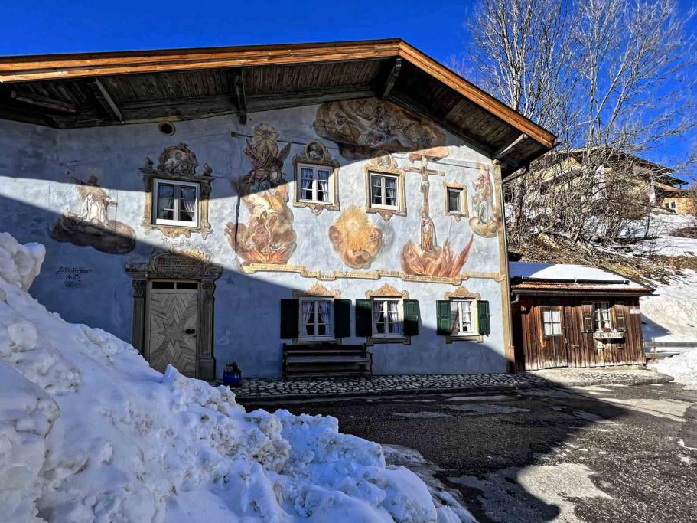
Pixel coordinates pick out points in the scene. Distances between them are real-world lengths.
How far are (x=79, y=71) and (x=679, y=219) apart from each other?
40.2 metres

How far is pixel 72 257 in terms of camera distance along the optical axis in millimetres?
9459

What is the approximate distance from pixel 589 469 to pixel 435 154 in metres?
10.1

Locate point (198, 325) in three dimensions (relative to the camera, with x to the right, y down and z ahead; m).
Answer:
(-3.42, 1.45, 10.21)

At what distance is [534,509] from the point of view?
3.56m

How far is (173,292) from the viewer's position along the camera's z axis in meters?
10.2

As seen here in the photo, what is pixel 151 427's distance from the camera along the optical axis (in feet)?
7.89

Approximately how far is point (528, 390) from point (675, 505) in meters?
6.37

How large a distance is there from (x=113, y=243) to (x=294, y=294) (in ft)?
13.6

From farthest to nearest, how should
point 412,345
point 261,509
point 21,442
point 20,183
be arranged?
1. point 412,345
2. point 20,183
3. point 261,509
4. point 21,442

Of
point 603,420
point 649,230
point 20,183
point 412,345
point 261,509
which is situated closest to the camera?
point 261,509

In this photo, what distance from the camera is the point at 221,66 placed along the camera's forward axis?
9894 millimetres

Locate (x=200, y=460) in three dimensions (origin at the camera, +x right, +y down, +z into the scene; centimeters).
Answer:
(-84, 113, 255)

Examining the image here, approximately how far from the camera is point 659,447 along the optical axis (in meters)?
5.42

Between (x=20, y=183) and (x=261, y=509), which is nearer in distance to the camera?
(x=261, y=509)

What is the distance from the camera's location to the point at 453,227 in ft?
42.5

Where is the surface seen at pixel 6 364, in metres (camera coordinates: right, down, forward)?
(-1.44, 0.43, 1.88)

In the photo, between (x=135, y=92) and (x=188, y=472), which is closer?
(x=188, y=472)

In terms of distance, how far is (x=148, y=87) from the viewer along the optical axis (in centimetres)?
995

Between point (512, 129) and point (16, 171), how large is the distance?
12461 millimetres

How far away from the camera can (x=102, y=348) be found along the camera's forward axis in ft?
10.2

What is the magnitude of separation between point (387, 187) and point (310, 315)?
4237 mm

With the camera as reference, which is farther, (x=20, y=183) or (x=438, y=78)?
(x=438, y=78)
